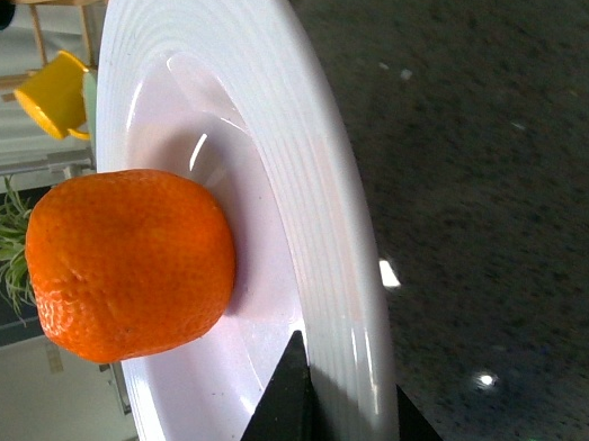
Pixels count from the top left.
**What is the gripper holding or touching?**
The black gripper tips are at the rim of the white dish and seem to be gripping it.

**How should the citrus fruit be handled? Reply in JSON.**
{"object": "citrus fruit", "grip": "gentle, around the sides", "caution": "avoid squeezing, as it can bruise and may roll"}

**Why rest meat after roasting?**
Resting lets the juices settle so that less is lost when the meat is cut.

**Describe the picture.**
A close, tilted view shows an orange citrus fruit on a white dish beside a dark speckled surface, with a yellow mug and a green plant in the background.

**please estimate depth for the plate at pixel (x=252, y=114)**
Looks like 87 millimetres.

